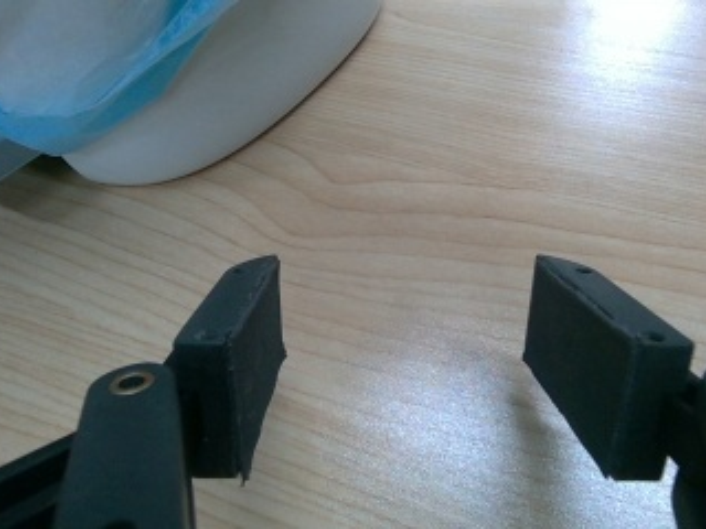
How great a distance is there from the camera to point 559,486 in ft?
0.340

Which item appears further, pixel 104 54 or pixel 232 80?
pixel 232 80

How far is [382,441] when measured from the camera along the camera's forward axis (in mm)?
114

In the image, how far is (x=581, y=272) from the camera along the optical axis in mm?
86

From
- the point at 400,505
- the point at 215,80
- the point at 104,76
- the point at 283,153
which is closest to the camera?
the point at 400,505

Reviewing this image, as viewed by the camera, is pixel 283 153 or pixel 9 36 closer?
pixel 9 36

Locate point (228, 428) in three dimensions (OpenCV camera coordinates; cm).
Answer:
(-1.8, 2.4, 7.1)

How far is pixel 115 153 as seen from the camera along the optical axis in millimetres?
151

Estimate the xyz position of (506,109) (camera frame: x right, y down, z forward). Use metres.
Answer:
(0.057, -0.057, 0.175)

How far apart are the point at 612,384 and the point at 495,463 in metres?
0.047

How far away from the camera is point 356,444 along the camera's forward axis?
11.4 cm

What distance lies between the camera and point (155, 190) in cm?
17.3

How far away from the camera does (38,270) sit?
15.8cm

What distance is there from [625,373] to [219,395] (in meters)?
0.058

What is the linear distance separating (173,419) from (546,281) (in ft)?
0.218

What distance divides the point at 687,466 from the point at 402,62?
7.00 inches

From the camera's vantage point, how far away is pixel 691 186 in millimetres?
145

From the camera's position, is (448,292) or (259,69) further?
(259,69)

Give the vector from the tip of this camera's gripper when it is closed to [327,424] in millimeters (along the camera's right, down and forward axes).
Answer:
(-17, 33, 6)

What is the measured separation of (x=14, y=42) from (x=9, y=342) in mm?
83

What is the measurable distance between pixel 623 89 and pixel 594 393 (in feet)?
0.475

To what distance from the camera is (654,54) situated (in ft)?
0.601

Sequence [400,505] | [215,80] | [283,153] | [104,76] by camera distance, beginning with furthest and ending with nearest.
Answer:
[283,153]
[215,80]
[104,76]
[400,505]

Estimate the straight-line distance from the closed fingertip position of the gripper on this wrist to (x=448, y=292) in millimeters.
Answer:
28

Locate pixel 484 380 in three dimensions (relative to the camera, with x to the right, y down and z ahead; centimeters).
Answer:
(3.3, 2.9, 11.9)

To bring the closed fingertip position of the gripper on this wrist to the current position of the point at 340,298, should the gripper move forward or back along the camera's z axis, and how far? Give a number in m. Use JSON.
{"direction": "forward", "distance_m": 0.026}

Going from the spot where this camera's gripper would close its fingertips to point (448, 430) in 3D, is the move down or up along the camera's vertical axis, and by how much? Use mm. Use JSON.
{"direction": "down", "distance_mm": 33}
